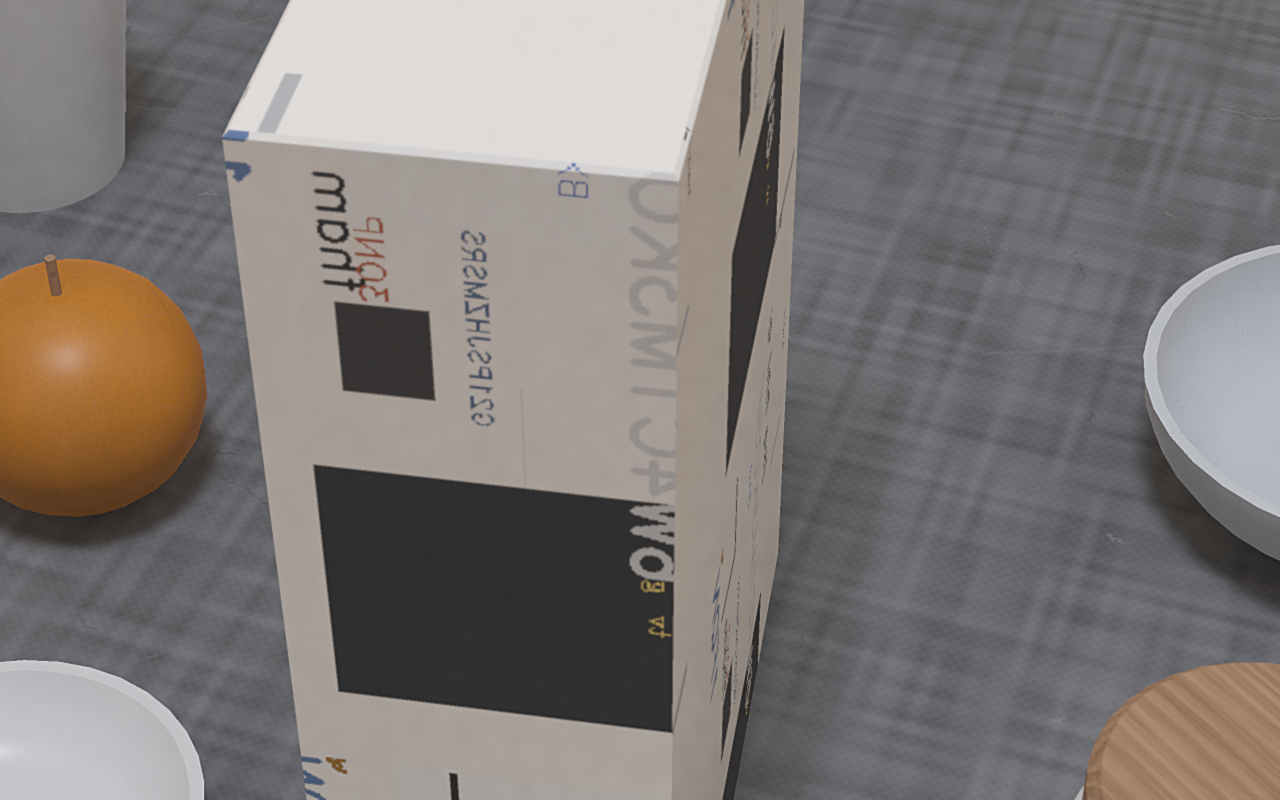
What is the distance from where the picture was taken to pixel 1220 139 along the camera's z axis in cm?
74.0

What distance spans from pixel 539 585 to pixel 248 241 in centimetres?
7.2

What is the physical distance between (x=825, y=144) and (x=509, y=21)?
378 mm

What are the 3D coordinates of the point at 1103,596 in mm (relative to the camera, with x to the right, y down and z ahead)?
(107, 45, 602)

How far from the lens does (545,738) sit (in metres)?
0.415

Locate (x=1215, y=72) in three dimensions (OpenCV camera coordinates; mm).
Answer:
(169, -96, 766)

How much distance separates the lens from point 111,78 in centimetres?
70.3

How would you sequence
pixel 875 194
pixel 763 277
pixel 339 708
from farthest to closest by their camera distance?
1. pixel 875 194
2. pixel 763 277
3. pixel 339 708

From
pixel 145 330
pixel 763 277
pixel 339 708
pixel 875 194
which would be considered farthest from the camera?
pixel 875 194

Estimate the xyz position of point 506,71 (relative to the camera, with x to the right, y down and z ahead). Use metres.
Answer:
(-0.018, -0.045, 0.358)

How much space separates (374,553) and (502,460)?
30 millimetres

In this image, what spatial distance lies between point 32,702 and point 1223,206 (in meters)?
0.350

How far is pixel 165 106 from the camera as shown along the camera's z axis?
2.470ft

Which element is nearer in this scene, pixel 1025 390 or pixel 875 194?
pixel 1025 390

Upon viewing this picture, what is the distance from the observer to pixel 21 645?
23.24 inches

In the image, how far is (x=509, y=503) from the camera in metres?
0.383

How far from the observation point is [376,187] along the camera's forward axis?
13.73 inches

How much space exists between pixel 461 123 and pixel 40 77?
0.361 meters

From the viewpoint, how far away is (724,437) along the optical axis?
1.456 ft

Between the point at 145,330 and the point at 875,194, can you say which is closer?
the point at 145,330

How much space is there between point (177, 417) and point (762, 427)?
15.2 centimetres

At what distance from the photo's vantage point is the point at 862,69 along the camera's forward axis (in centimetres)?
76.7

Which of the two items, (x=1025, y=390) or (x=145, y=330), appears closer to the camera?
(x=145, y=330)
